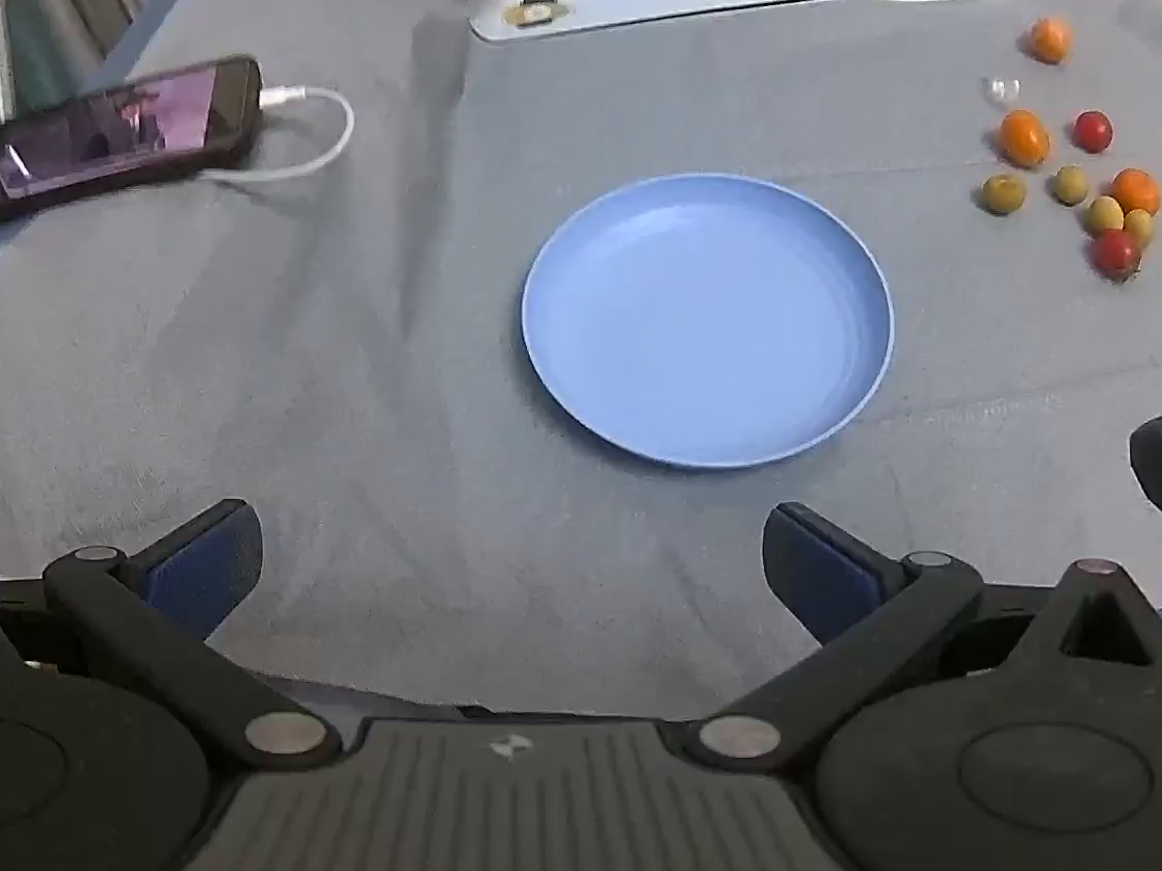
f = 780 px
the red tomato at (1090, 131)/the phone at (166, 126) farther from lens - The red tomato
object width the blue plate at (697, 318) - 20.3cm
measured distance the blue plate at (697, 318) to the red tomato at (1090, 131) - 35.9cm
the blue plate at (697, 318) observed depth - 42.4cm
